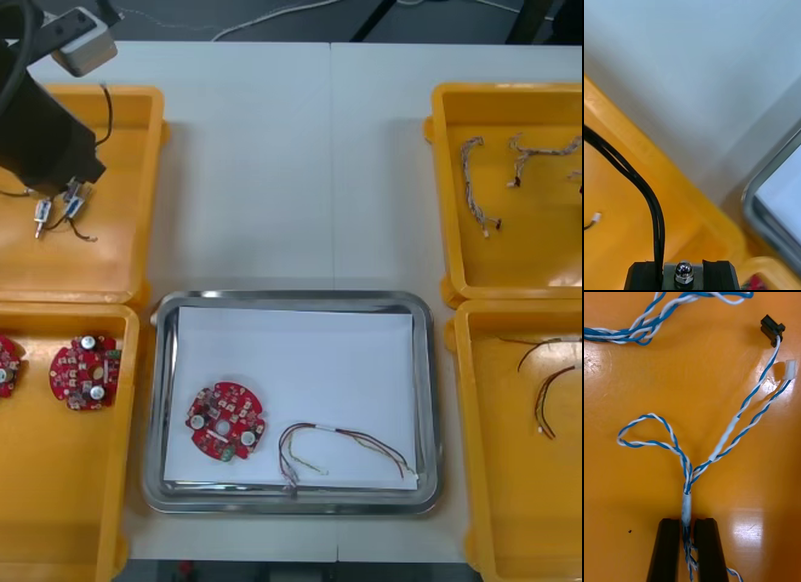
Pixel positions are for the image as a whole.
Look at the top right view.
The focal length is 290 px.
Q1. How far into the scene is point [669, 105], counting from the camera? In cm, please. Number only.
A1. 29.1

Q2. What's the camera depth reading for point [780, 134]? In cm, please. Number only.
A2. 31.4

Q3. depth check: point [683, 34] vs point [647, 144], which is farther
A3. point [683, 34]

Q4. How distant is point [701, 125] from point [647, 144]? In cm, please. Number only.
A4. 8.8

